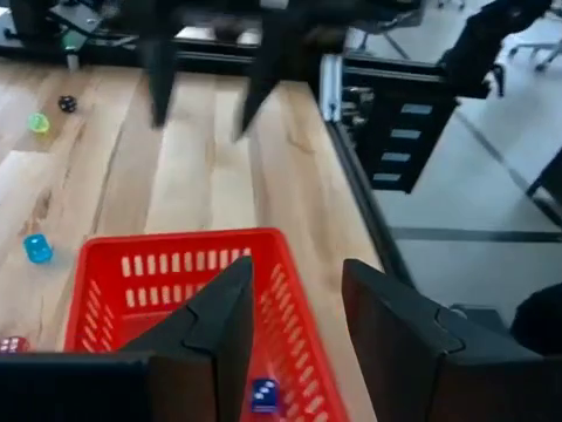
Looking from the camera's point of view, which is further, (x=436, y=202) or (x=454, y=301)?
(x=436, y=202)

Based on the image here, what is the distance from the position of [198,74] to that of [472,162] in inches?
82.81

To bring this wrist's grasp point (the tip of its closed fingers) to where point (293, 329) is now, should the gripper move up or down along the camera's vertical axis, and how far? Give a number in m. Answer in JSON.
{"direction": "down", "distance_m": 0.043}

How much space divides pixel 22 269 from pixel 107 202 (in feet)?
0.268

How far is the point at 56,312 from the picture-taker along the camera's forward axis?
0.228m

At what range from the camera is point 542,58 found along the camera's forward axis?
386.3cm

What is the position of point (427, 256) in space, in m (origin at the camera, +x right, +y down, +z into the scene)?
(0.597, 0.184, 1.571)

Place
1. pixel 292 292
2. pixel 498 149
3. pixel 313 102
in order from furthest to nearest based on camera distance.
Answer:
pixel 498 149, pixel 313 102, pixel 292 292

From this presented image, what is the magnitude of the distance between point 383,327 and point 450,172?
222.2cm

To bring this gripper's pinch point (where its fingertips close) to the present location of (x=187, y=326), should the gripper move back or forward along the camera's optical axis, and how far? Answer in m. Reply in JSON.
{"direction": "back", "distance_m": 0.043}

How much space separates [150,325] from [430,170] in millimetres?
2063

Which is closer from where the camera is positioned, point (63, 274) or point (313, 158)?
point (63, 274)

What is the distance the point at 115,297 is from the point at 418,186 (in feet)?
6.229

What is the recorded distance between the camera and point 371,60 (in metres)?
0.590

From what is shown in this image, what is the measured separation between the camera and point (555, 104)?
312.6 cm

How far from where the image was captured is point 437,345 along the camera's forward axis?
6.2 centimetres

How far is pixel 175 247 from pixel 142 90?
0.313 m

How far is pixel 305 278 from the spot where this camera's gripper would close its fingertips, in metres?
0.175

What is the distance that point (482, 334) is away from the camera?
0.065 meters

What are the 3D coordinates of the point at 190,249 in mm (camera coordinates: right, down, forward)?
(-53, 22, 220)

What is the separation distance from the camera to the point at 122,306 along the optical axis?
225 millimetres

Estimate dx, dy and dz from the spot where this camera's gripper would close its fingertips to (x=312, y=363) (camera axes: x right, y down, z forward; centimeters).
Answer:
(0.9, 5.2, 6.9)

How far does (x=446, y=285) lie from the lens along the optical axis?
1.470m

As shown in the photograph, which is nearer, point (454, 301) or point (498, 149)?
point (454, 301)

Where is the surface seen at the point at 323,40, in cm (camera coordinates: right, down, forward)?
(2.9, -11.7, 26.3)

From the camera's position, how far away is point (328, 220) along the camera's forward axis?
333 millimetres

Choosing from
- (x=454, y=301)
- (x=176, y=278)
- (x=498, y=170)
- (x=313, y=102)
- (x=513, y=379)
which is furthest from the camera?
(x=498, y=170)
